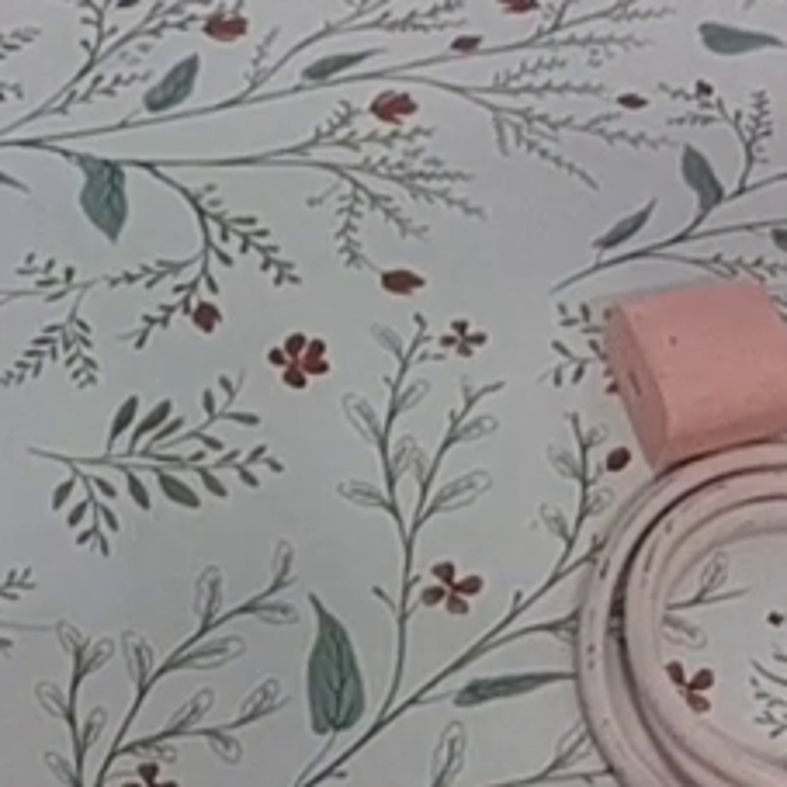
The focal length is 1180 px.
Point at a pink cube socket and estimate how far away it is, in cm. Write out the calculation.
Pixel: (708, 362)
Opposite edges: (687, 288), (729, 445)
Size in the image = sqrt((729 - 687)**2 + (445 - 288)**2) = 163 px
Real size ~ 4.2 cm
Depth = focal length * real size / size in the image = 1180 * 4.2 / 163 = 30.4 cm
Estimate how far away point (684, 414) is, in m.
0.281
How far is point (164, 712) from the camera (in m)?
0.272
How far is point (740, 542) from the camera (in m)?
0.287
